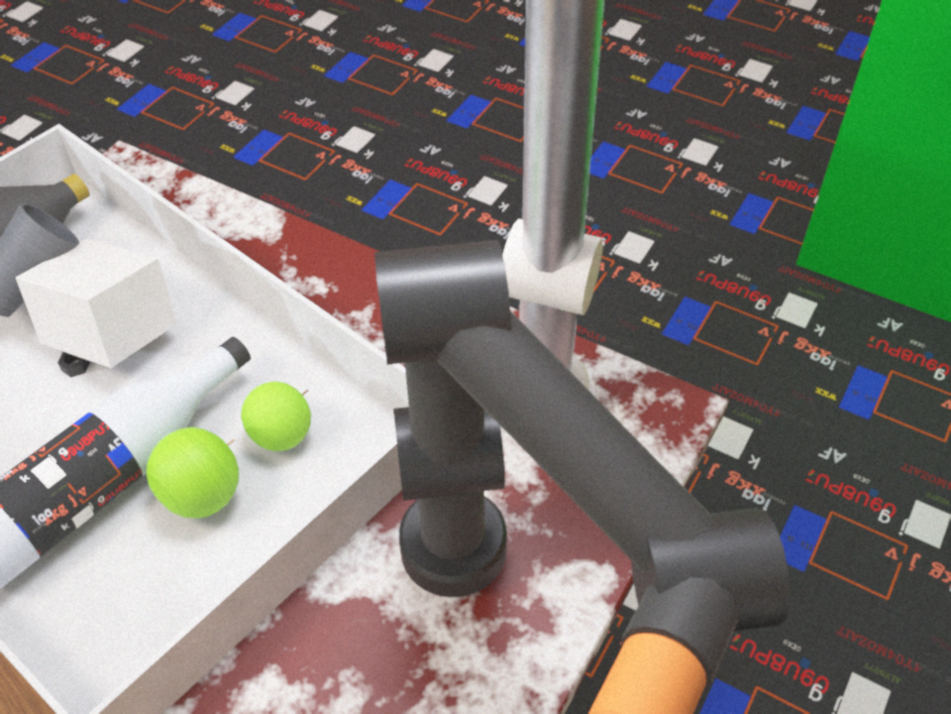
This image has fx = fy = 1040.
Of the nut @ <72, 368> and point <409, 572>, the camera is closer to point <409, 572>.
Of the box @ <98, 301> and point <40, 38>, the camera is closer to the box @ <98, 301>.
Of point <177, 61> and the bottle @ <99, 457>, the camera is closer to the bottle @ <99, 457>.
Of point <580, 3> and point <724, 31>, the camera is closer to point <580, 3>.
